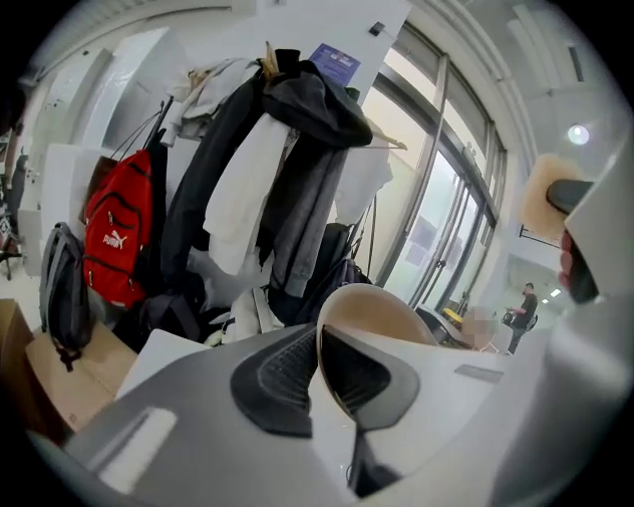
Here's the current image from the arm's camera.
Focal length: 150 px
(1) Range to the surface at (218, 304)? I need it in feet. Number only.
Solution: 2.9
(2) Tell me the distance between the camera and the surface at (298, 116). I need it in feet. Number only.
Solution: 1.0
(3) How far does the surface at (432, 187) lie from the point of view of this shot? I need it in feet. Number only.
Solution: 4.7
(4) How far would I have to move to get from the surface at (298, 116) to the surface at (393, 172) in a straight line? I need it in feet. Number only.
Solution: 4.3
